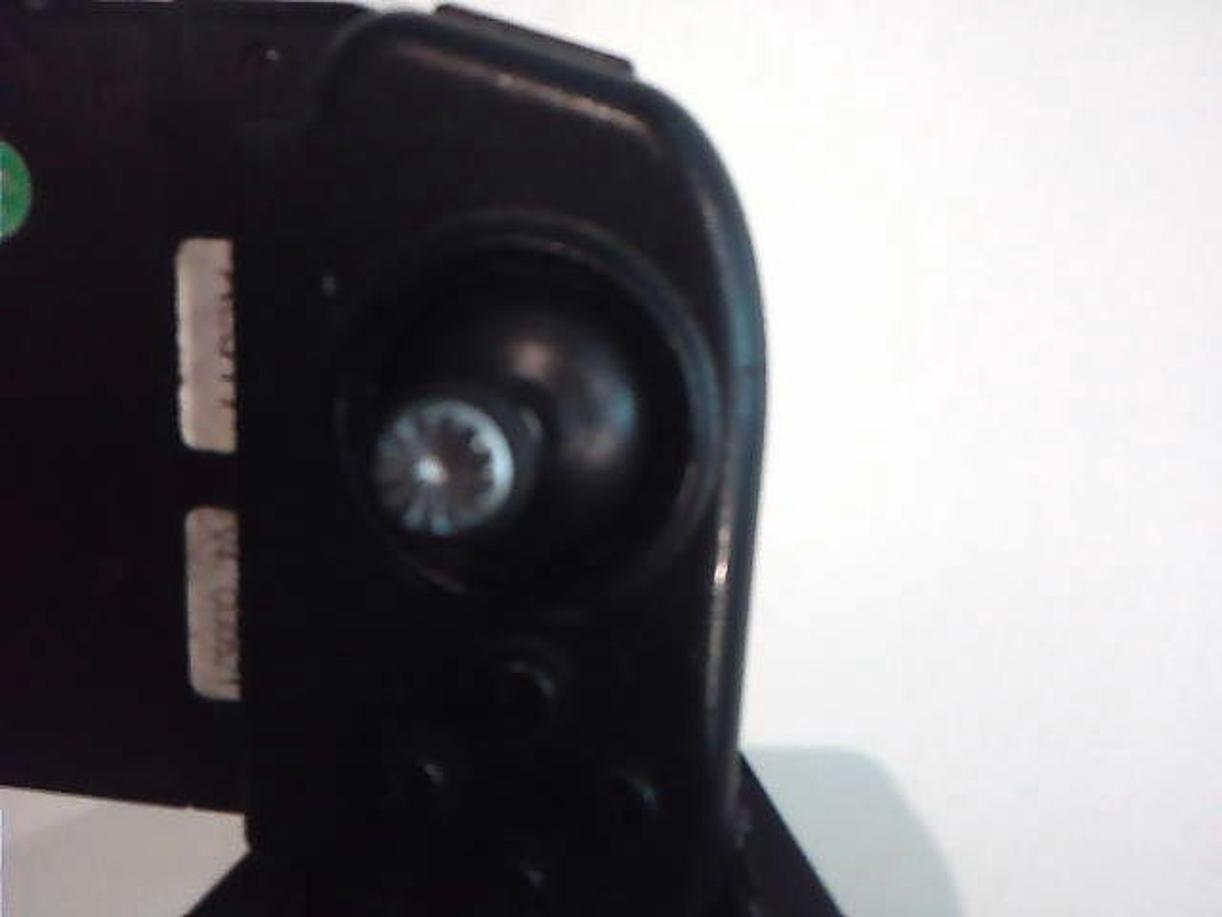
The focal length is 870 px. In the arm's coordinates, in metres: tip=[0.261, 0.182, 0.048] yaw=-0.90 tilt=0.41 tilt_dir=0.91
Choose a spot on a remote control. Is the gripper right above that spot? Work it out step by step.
Remote control: at (285, 633)
Spot straight below the gripper: (540, 793)
Offset right in the picture ≈ -0.021 m
Offset up in the picture ≈ 0.024 m
Picture right, in the arm's axes = (cos(yaw), sin(yaw)) = (cos(-0.90), sin(-0.90)) = (0.622, -0.783)
Picture up, in the arm's axes = (-sin(yaw), cos(yaw)) = (0.783, 0.622)
Move = offset right × picture right + offset up × picture up = -0.021 × (0.622, -0.783) + 0.024 × (0.783, 0.622) = (0.006, 0.031) m
Goal = tip + move = (0.261, 0.182) + (0.006, 0.031) = (0.267, 0.213) m
Distance to move = √(0.006² + 0.031²) = 0.032 m
Lined up (within 0.02 m)? 0.032 ≥ 0.02, so no
